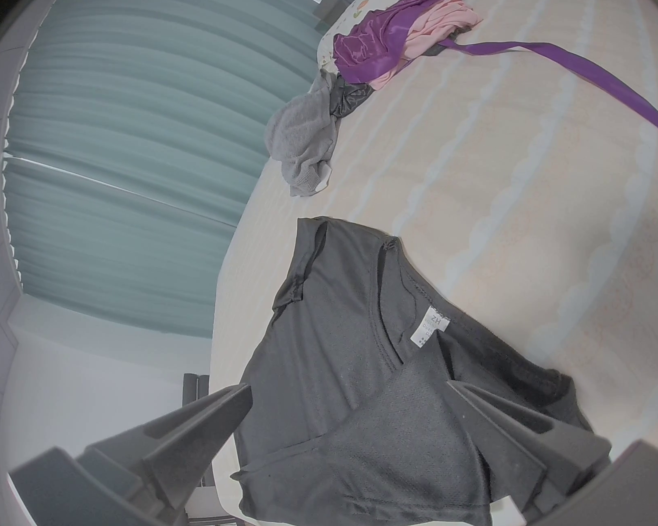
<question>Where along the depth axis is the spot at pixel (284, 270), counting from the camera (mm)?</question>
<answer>408</answer>
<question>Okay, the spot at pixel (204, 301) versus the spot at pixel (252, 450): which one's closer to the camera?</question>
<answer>spot at pixel (252, 450)</answer>
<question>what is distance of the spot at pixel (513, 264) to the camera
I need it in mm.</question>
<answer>106</answer>
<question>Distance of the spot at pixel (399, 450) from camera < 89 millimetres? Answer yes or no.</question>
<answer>No</answer>
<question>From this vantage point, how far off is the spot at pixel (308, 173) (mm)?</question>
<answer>352</answer>
